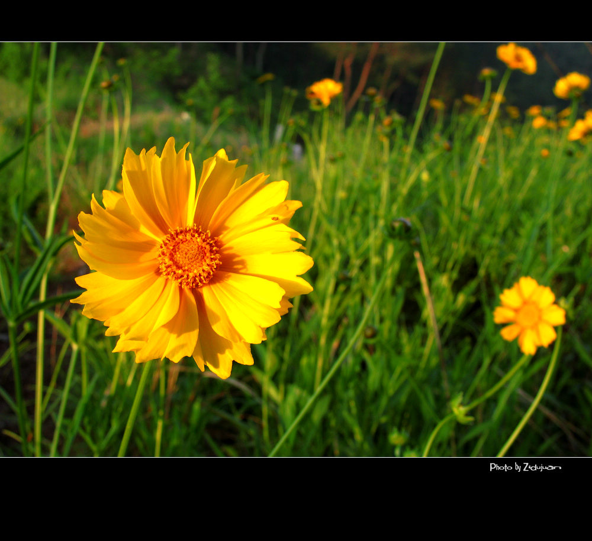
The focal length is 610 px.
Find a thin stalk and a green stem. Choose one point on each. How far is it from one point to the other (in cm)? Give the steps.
Thin stalk: at (25, 165), depth ~ 17.7 cm
Green stem: at (43, 281), depth ~ 20.9 cm
Offset across the image ~ 3.5 cm
Depth offset = 20.9 - 17.7 = 3.2 cm
Straight-line distance = sqrt(offset across the image**2 + depth offset**2) = sqrt(3.5**2 + 3.2**2) = 4.7 cm
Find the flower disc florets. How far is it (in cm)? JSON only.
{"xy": [189, 256], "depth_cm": 15.4}
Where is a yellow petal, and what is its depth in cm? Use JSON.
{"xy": [276, 269], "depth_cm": 15.3}
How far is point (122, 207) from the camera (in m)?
0.151
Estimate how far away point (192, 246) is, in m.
0.155
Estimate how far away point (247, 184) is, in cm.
15.5
